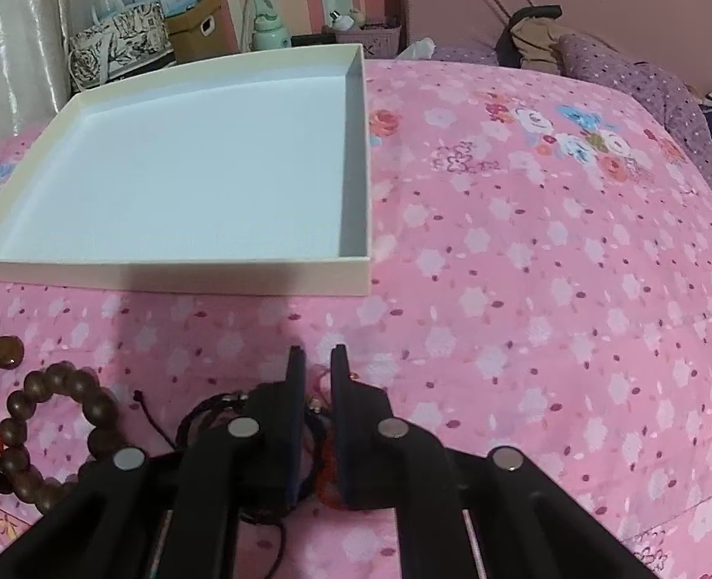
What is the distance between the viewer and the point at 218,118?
0.937 ft

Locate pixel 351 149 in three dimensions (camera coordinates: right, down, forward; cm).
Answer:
(-0.2, -9.8, 25.0)

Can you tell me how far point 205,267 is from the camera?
0.562ft

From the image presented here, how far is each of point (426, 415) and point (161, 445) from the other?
0.418ft

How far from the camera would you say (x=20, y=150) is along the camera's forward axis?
0.944ft

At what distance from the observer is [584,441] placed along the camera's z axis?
14.6 cm

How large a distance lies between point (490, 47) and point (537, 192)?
3.083 feet

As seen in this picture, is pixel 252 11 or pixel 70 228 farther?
pixel 252 11

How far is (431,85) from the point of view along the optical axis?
0.941 ft

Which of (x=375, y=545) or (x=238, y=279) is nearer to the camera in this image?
(x=375, y=545)

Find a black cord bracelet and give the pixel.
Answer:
(210,409)

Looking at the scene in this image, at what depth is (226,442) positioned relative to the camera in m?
0.069

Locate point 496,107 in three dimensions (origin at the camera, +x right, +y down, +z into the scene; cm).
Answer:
(11.9, -14.4, 26.5)

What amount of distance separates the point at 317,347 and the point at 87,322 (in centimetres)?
14.8

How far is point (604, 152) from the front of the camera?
245 mm

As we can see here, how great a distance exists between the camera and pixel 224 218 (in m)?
0.226

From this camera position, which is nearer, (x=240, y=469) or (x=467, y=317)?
(x=240, y=469)

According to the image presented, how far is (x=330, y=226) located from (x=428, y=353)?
9.5 centimetres
